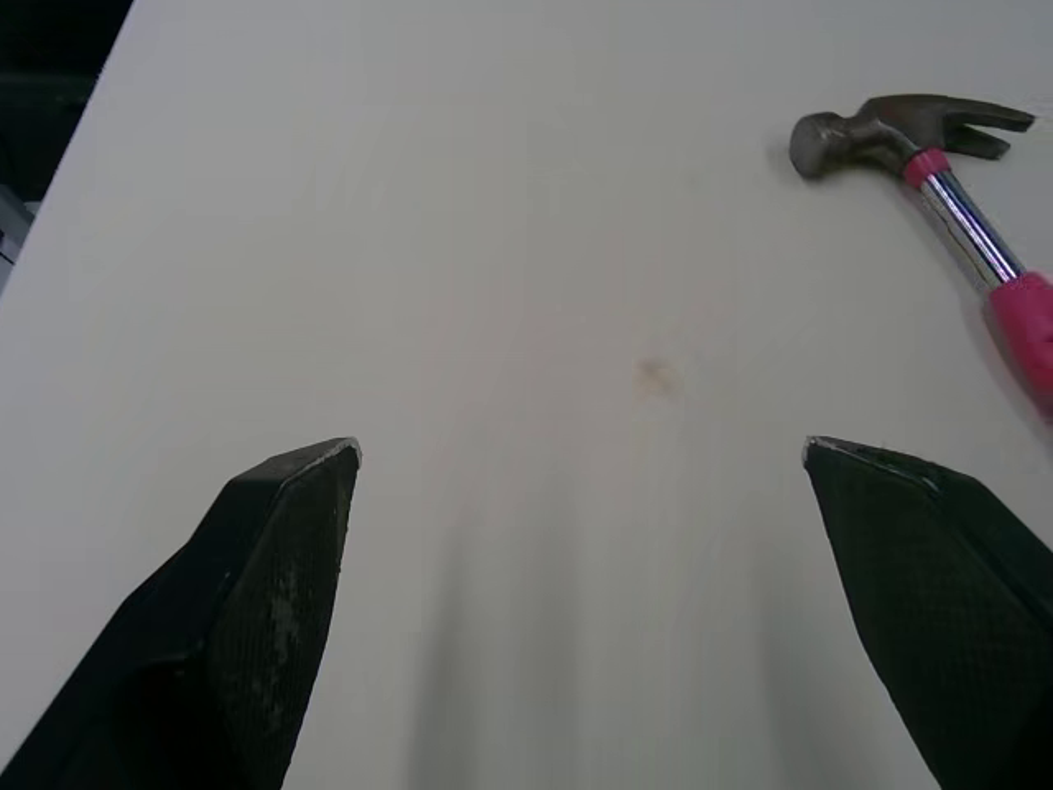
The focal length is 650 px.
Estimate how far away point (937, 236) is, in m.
0.204
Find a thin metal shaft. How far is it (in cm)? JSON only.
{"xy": [989, 254], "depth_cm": 19.3}
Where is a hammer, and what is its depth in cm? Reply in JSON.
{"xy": [900, 135], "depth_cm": 20.9}
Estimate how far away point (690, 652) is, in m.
0.145
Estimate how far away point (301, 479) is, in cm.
7.8
